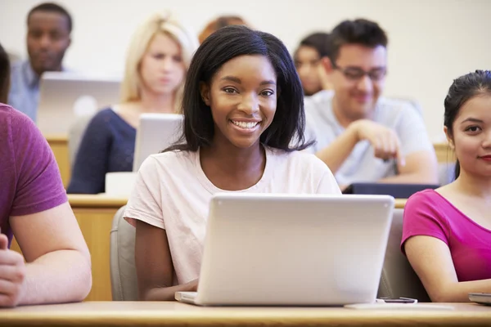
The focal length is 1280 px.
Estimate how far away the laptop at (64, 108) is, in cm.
548.1
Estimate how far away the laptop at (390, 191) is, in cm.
345.6
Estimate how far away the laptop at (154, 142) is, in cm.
358.9
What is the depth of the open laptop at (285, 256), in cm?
176.7
